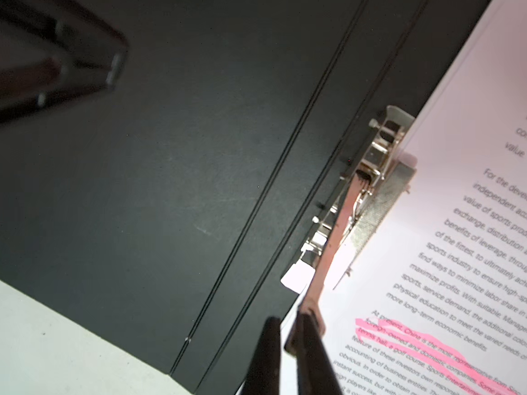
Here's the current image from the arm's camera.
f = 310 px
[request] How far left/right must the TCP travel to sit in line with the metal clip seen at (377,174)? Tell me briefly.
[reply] Probably 4.3 centimeters to the right.
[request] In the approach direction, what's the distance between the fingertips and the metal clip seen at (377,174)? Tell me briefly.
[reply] Around 5.8 centimeters forward.
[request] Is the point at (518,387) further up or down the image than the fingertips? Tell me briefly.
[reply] The point at (518,387) is further down in the image.
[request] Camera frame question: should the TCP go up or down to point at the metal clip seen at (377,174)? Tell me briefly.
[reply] Up.
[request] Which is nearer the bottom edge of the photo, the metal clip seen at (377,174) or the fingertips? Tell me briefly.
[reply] The fingertips are closer to the bottom edge than the metal clip seen at (377,174).
